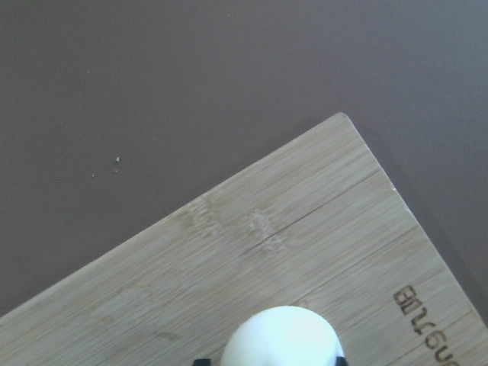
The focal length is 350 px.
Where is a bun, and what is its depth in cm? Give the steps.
Position in the image: (282, 335)
Endpoints: (232, 335), (337, 335)
Size in the image = 337 - 232 = 105 px
Real size: about 4.5 cm
Depth = focal length * real size / size in the image = 350 * 4.5 / 105 = 15.0 cm
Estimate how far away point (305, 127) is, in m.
0.189
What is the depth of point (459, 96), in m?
0.189
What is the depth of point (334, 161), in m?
0.170
